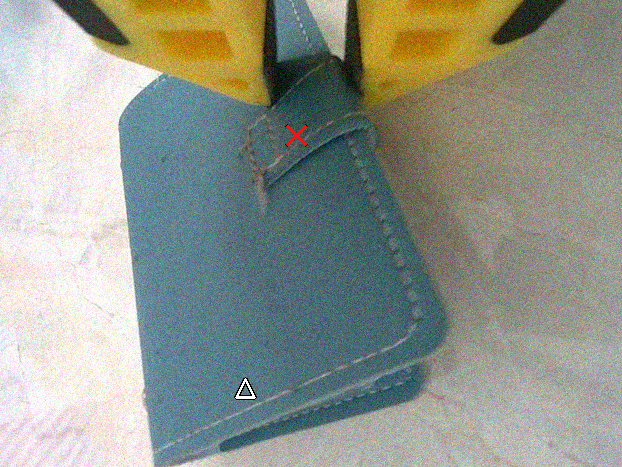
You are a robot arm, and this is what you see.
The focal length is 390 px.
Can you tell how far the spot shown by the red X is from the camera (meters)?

0.082 m.

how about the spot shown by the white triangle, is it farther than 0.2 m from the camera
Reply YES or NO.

NO.

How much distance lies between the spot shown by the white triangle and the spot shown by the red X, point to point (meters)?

0.054 m.

